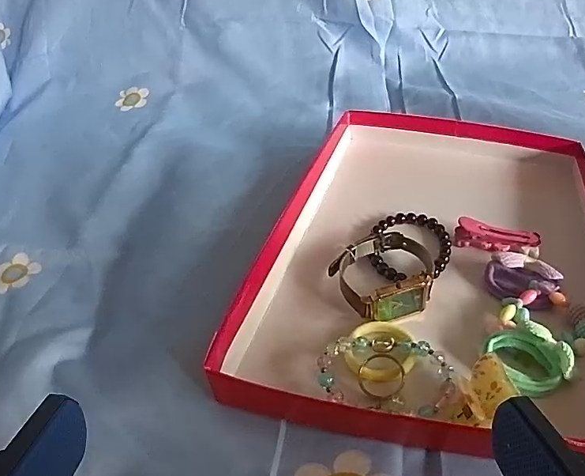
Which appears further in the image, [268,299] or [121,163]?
[121,163]

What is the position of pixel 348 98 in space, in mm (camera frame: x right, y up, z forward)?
(64, 160, 544)

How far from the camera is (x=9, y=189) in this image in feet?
1.575

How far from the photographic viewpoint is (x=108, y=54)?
62.0 centimetres

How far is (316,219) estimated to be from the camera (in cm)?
34.5

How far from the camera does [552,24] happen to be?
0.542 m

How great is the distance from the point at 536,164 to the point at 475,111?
0.350 feet

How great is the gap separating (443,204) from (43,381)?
302 mm

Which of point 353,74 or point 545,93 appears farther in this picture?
point 353,74

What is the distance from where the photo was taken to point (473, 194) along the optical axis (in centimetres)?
35.6

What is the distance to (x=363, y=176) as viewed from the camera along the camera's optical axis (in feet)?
1.263

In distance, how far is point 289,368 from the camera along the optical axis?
245 millimetres

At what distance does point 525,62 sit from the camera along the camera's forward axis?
1.765 ft

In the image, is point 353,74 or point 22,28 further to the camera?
point 22,28

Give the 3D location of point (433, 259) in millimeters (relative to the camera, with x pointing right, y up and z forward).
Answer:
(89, -13, 303)

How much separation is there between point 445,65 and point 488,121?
142 millimetres

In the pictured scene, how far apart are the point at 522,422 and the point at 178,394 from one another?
0.627 feet
